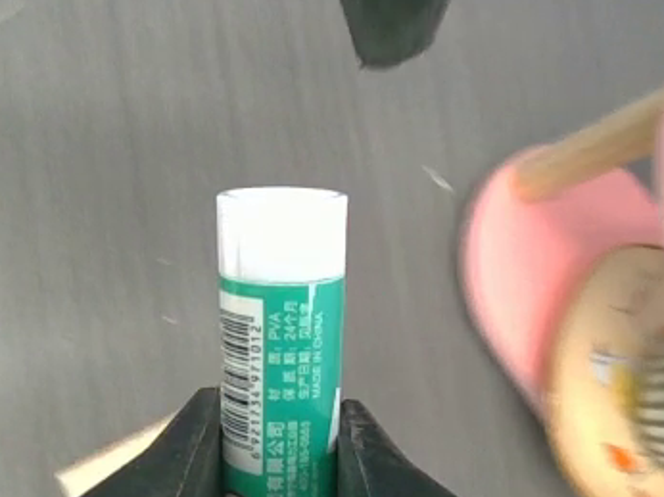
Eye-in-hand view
<question>Where along the depth axis is the spot at pixel (73, 164), counting from the camera? Answer in m. Return JSON.</question>
<answer>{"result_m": 0.428}</answer>
<question>Where along the depth axis is the spot at pixel (206, 190), counting from the camera? Answer in m. Return JSON.</question>
<answer>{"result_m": 0.458}</answer>
<question>Where along the depth axis is the spot at pixel (60, 45), counting from the camera? Answer in m. Return JSON.</question>
<answer>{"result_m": 0.441}</answer>
